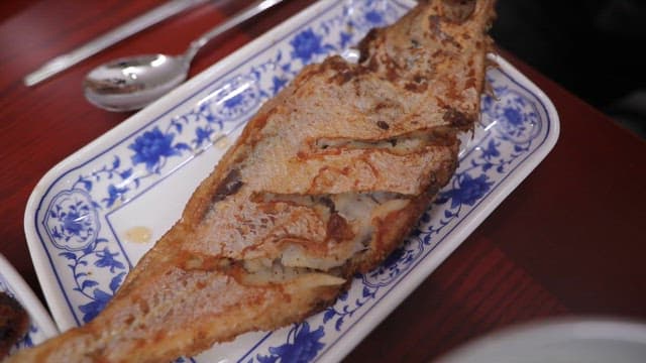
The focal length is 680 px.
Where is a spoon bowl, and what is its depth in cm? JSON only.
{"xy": [134, 81], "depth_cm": 38.3}
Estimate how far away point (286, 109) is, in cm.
33.4
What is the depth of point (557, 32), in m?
0.47
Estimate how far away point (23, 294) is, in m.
0.29
